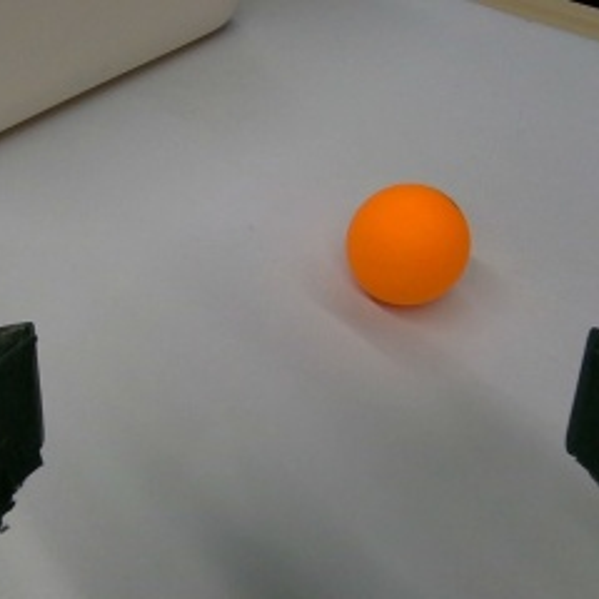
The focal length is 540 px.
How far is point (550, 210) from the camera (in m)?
0.22
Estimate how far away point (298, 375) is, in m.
0.17
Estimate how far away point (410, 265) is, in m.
0.17
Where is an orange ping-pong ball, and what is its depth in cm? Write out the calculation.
Location: (410, 228)
Edge pixels: (348, 244), (470, 244)
Apparent span = 470 - 348 = 122 px
Physical span ≈ 3.8 cm
Depth = focal length * physical span / apparent span = 540 * 3.8 / 122 = 16.8 cm
